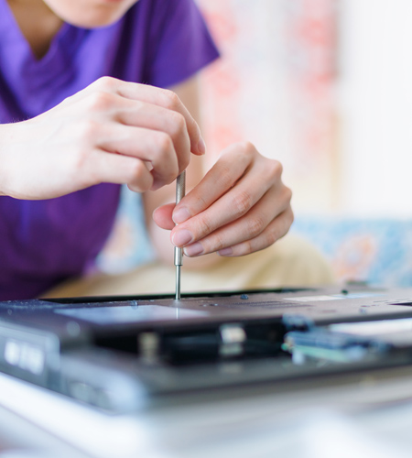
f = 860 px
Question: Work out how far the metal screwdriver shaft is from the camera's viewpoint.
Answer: 24.5 inches

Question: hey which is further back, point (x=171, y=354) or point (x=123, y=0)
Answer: point (x=123, y=0)

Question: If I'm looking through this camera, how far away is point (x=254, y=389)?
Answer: 16.3 inches

